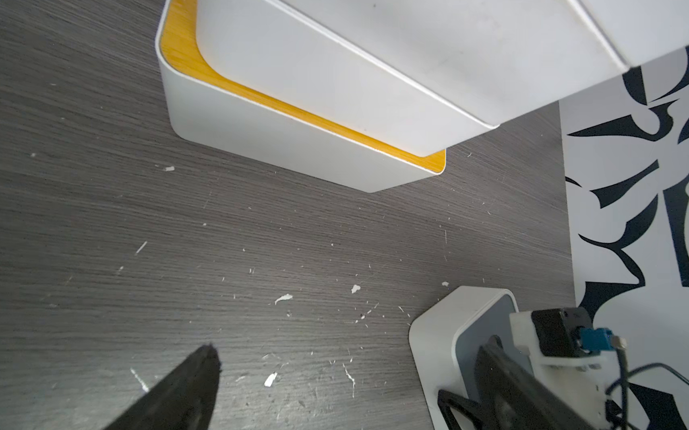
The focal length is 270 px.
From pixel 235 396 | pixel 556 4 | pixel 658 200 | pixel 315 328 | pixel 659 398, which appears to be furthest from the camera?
pixel 658 200

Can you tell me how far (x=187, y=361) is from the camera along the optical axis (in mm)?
83

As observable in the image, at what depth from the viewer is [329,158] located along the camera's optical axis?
0.722ft

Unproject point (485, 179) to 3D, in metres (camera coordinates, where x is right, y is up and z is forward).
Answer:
(0.224, 0.054, 0.432)

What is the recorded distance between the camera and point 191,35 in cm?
13.7

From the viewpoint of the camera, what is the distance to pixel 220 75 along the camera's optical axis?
14.2 centimetres

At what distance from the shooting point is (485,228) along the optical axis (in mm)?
415

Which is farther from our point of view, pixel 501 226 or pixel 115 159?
pixel 501 226

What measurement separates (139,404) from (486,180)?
46.9 cm

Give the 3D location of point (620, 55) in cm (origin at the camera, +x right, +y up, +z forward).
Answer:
(11.5, 6.2, 11.2)

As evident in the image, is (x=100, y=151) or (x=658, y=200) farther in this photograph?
(x=658, y=200)

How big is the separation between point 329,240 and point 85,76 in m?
0.22

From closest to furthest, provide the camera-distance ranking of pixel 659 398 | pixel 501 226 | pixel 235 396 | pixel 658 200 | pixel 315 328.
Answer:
pixel 235 396, pixel 315 328, pixel 501 226, pixel 659 398, pixel 658 200

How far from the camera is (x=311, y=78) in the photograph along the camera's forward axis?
0.14 meters

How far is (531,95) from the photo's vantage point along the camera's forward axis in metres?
0.14

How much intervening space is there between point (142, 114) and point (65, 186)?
67 mm

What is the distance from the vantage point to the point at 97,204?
7.10 inches

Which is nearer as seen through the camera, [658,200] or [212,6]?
[212,6]

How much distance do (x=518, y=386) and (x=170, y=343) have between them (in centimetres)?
21.1

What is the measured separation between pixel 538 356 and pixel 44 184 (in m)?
0.37

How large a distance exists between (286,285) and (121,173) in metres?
0.15

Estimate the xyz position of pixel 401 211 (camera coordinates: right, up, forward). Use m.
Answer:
(0.070, 0.004, 0.328)

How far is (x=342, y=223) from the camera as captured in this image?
0.28 m
